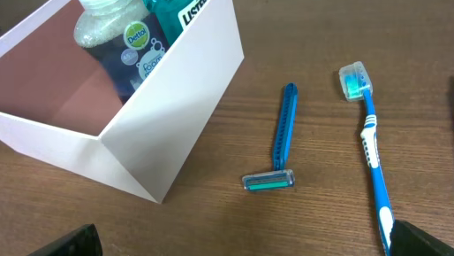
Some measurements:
Prompt: Work out how far left or right the blue razor at column 278, row 179 is from the claw. (in metres) No need to be exact.
Response: 0.03 right

Prompt: What's the left-right, up-down, front-back correction to get the jaws on the toothbrush at column 355, row 79, in metres? No need to be exact.
Response: 0.11 right, 0.01 up, 0.19 forward

Prompt: How far to go forward till I'm level with the blue razor at column 278, row 179, in metres? No need to be exact.
Response: 0.11

